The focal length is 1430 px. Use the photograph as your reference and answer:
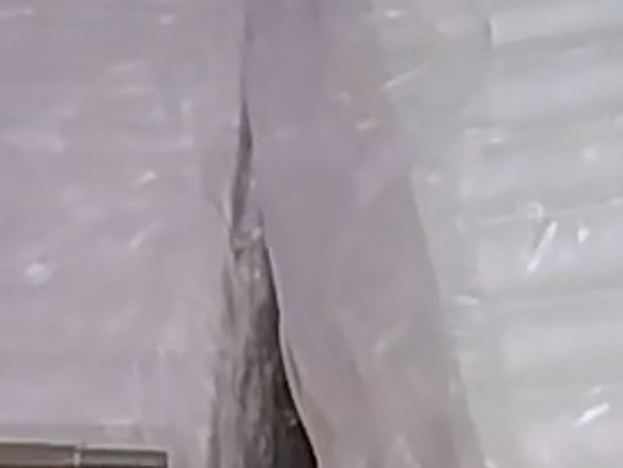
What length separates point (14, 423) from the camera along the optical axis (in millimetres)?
525

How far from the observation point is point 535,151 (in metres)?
0.412

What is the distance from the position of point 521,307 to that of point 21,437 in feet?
0.741

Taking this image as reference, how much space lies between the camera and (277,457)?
1.892 feet

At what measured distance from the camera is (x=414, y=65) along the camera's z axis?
0.413 meters

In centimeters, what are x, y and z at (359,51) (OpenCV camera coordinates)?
(1.4, -5.4, 42.4)

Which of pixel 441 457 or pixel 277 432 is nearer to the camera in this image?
pixel 441 457

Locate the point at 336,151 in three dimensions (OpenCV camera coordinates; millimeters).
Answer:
(7, -24, 424)

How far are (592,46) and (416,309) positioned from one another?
0.385 feet

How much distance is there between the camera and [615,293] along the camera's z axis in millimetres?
377

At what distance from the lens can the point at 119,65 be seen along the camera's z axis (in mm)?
621

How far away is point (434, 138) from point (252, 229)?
0.197 metres

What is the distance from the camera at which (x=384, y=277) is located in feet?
1.242

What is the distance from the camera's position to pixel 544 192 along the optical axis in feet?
1.315

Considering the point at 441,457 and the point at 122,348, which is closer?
the point at 441,457

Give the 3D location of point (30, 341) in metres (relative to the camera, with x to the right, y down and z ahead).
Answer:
(-0.107, 0.041, 0.546)

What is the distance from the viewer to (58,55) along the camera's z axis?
2.055ft

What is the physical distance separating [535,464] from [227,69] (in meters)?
0.302

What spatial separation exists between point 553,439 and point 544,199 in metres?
0.081
